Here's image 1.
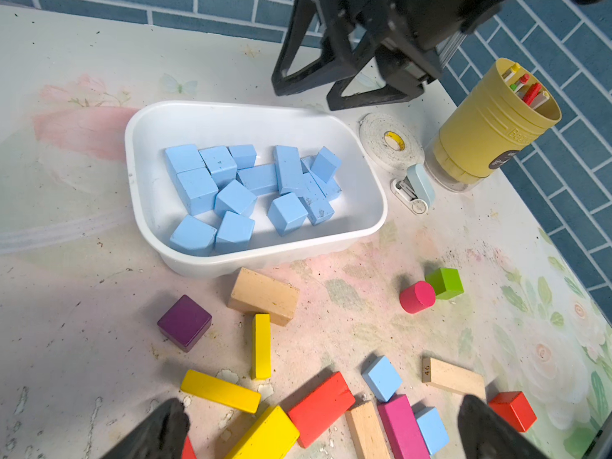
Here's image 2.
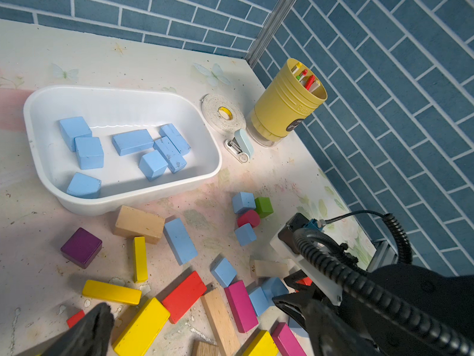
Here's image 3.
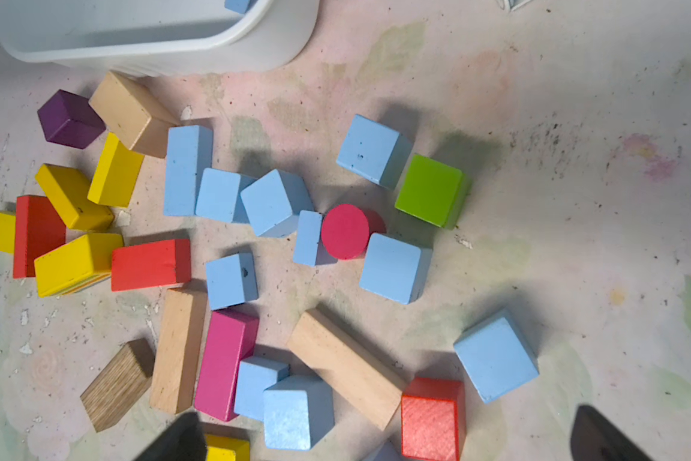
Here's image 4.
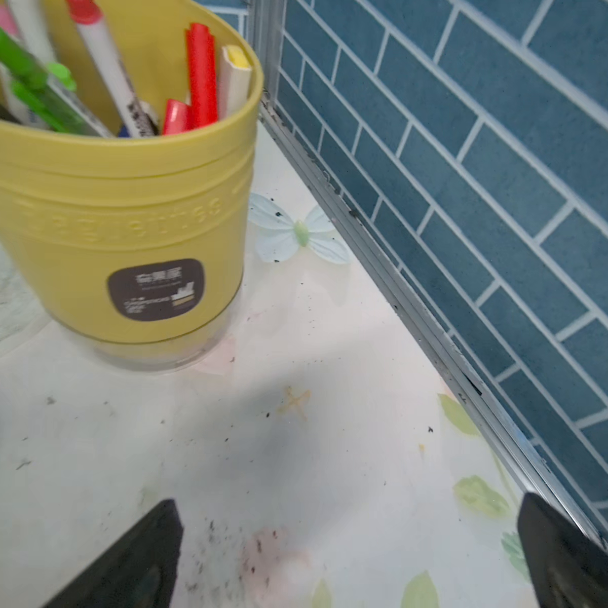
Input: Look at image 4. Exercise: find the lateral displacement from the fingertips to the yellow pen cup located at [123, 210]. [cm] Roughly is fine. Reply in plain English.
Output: Around 8 centimeters to the left.
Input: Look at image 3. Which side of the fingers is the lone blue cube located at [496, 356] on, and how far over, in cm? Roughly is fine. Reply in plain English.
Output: My estimate is 6 centimeters to the right.
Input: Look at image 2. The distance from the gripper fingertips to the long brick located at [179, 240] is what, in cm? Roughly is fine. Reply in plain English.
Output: Estimated at 20 centimeters.
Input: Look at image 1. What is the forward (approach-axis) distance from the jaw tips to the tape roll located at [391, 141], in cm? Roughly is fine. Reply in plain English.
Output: 43 centimeters along the approach axis.
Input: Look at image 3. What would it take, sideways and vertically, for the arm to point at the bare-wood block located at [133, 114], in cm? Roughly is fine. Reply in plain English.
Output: 18 centimeters to the left and 1 centimeter up, roughly.
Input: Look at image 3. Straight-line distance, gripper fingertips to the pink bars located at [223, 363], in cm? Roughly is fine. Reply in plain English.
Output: Around 20 centimeters, I'd say.
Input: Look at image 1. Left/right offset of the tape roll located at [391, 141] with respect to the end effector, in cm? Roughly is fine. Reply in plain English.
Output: Roughly 12 centimeters to the right.
